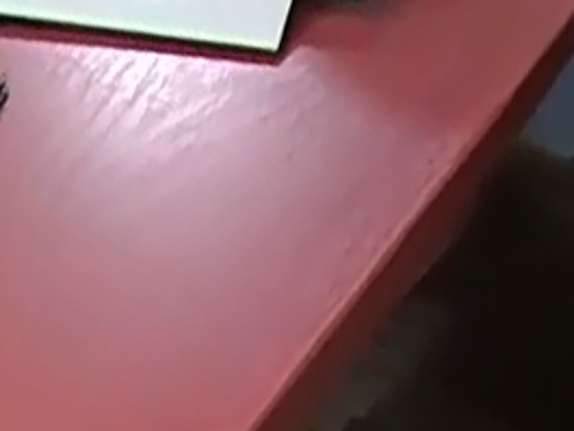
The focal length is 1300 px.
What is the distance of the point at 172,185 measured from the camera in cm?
53.8

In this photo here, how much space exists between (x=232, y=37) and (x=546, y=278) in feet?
2.25

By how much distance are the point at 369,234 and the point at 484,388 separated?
72.9 cm

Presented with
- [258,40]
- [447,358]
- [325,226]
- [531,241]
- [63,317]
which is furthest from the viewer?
[447,358]

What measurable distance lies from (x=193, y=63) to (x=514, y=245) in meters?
0.66

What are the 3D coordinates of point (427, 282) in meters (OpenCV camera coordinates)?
(0.125, 0.060, 1.152)

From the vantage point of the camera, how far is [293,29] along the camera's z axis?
1.629ft

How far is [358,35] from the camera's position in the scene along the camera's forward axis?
493 mm

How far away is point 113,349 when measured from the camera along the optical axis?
2.013ft

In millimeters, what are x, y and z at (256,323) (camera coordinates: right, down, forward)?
(-14, 49, 598)

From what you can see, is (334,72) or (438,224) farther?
(438,224)

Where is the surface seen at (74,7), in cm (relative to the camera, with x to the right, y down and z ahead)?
(-8.0, -7.8, 48.9)

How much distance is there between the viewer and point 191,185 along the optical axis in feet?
1.76

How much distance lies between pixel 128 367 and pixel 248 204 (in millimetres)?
127

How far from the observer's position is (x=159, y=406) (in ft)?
2.10

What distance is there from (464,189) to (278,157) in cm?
54.9

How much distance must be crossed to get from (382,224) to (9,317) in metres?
0.19

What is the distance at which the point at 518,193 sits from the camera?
3.380 ft

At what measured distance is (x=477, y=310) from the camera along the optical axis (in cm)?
116.1

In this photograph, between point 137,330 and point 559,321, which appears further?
point 559,321

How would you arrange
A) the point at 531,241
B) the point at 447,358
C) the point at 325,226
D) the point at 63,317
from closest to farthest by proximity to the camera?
the point at 325,226
the point at 63,317
the point at 531,241
the point at 447,358

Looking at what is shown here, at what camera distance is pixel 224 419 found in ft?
2.10
